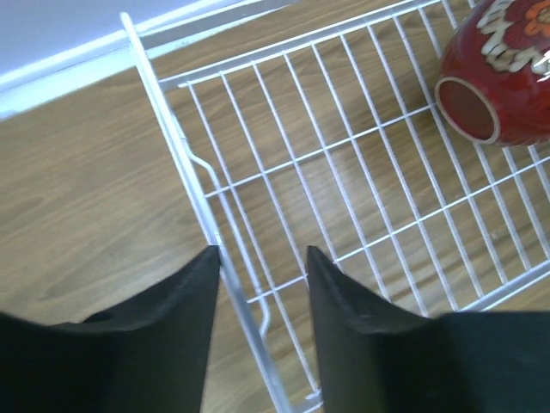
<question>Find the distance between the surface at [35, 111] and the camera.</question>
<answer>27.6 centimeters</answer>
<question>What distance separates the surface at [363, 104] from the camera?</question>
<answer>32.5 centimeters</answer>
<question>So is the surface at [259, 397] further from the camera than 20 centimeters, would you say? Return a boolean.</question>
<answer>true</answer>
